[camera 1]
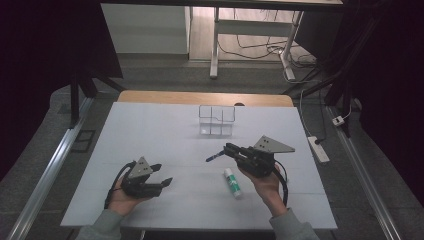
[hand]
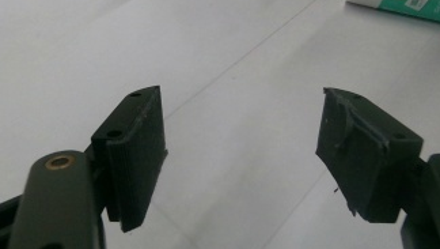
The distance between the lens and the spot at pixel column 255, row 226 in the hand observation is 5.7in.
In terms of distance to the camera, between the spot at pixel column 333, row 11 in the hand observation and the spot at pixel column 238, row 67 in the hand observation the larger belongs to the spot at pixel column 333, row 11 in the hand observation.
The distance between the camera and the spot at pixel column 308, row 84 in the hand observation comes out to 7.8in.
